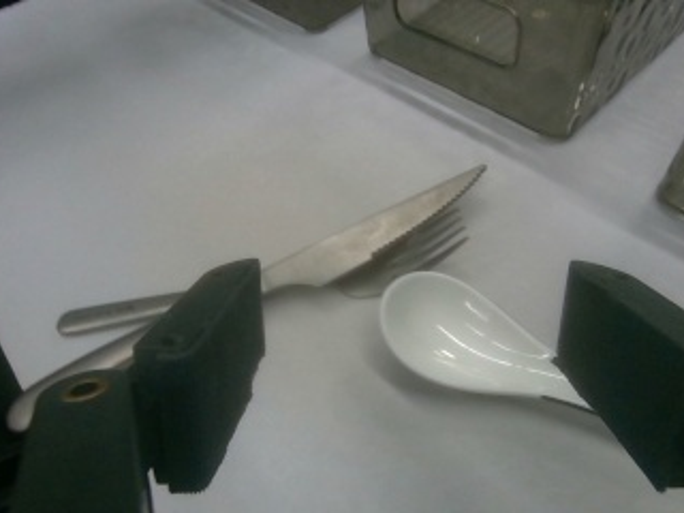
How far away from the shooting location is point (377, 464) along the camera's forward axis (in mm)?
166

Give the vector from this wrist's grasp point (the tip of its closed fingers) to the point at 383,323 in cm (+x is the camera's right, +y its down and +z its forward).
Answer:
(0.0, 1.7, 6.2)

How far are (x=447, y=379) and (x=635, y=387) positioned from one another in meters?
0.097

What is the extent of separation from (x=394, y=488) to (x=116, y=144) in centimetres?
25.9

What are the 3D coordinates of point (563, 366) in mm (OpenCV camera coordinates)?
(47, 23, 95)

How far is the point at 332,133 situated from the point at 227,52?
127 millimetres

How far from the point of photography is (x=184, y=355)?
0.065 m

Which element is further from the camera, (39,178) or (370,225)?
(39,178)

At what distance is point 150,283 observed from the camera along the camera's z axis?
0.231 m

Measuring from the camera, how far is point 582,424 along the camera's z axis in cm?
16.1

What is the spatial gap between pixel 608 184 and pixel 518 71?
0.072 m

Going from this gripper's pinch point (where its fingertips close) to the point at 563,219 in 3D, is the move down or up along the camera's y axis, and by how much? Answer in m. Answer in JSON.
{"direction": "up", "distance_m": 0.026}

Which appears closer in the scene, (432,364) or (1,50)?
(432,364)

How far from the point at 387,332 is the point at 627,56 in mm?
194

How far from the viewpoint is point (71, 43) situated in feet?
1.246

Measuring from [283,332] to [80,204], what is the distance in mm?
154

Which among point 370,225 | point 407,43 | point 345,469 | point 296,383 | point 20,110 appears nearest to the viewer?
point 345,469

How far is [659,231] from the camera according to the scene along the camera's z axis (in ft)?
0.657

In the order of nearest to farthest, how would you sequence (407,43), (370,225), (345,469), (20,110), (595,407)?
(595,407) → (345,469) → (370,225) → (407,43) → (20,110)

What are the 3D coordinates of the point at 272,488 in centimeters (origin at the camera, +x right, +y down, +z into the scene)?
(-2.5, 8.4, 16.8)

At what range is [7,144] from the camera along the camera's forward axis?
315 millimetres

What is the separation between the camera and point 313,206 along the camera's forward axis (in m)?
0.243

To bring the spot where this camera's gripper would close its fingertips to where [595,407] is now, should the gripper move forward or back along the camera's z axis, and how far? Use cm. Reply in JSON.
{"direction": "back", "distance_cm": 2.7}

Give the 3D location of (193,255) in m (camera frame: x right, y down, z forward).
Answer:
(-0.074, -0.001, 0.237)

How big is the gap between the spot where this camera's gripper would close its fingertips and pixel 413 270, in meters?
0.095

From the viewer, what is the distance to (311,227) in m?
0.235

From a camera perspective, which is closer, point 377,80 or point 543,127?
point 543,127
